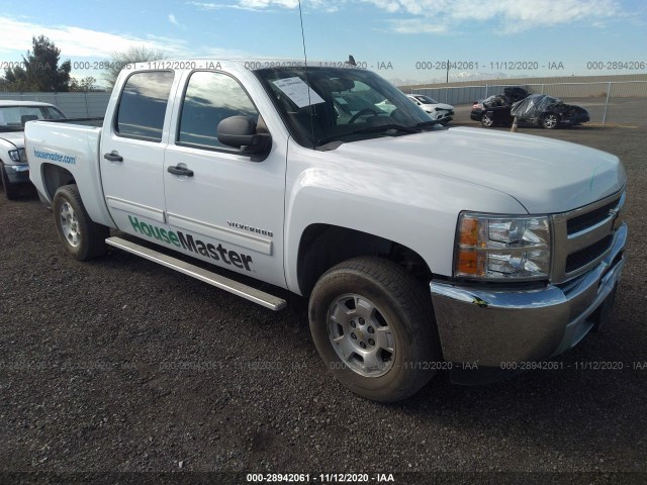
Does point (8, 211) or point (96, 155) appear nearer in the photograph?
point (96, 155)

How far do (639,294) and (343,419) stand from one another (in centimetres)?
292

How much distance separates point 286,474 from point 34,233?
18.2ft

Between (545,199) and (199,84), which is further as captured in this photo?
(199,84)

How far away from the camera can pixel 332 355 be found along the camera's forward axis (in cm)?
304

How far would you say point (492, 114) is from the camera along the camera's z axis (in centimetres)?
2308

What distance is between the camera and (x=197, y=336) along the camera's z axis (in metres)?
3.69

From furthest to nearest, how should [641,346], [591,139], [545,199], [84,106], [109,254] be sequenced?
[84,106], [591,139], [109,254], [641,346], [545,199]

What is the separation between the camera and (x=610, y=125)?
20.8 m

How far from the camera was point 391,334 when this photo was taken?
269 cm

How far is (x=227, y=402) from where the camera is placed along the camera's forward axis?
293 cm

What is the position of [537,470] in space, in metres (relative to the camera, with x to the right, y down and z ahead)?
(1.03, 1.09, 2.37)

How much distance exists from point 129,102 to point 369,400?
3188 mm

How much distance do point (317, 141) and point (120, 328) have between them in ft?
7.10

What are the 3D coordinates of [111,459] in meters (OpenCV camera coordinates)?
(-1.07, 1.10, 2.50)

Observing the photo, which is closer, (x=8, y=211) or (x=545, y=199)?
(x=545, y=199)

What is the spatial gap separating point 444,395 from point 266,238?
1462mm

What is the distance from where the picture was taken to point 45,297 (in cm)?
443

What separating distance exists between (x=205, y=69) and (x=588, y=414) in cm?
334

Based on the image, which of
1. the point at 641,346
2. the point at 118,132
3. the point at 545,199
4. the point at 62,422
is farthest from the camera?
the point at 118,132

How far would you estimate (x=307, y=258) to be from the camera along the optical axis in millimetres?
3109

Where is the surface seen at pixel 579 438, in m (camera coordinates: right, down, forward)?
(1.33, 1.01, 2.56)

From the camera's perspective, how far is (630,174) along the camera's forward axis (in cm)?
929
